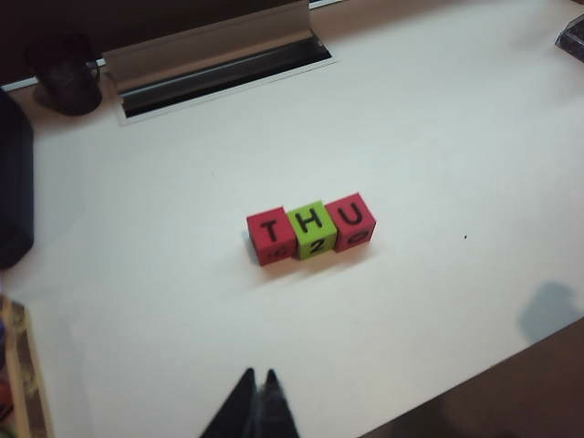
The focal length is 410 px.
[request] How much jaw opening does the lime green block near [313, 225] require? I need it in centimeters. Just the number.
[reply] 4.9
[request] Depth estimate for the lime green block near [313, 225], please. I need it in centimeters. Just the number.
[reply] 51.9
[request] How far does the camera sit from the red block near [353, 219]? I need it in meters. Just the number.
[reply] 0.524
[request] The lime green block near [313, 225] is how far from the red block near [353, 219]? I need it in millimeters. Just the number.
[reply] 52
